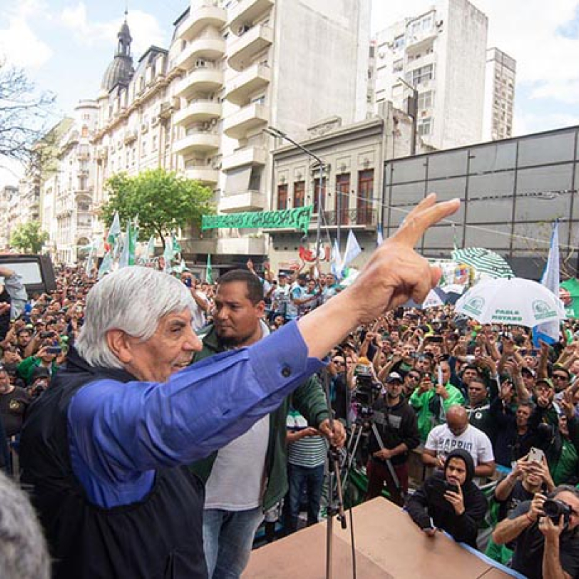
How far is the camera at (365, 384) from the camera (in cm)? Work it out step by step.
Edges: (365, 363), (365, 406)
Actual size: about 28.5 cm
Size in the image = 406 - 363 = 43 px
Focal length: about 480 px
Depth = focal length * actual size / size in the image = 480 * 28.5 / 43 = 318.1 cm
